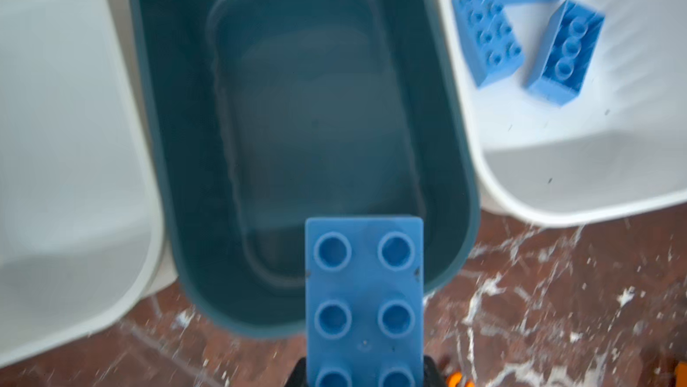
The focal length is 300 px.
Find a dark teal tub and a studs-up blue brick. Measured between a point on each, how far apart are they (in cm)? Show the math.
Dark teal tub: at (302, 104), depth ≈ 22.5 cm
Studs-up blue brick: at (363, 253), depth ≈ 7.8 cm
Difference in the image plane ≈ 9.8 cm
Depth difference = 22.5 - 7.8 = 14.7 cm
Total distance = sqrt(difference in the image plane^2 + depth difference^2) = sqrt(9.8^2 + 14.7^2) = 17.7 cm
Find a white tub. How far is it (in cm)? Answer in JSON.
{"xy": [622, 153], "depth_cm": 22.8}
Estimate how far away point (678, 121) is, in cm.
19.5
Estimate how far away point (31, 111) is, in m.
0.22
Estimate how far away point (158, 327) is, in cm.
21.0
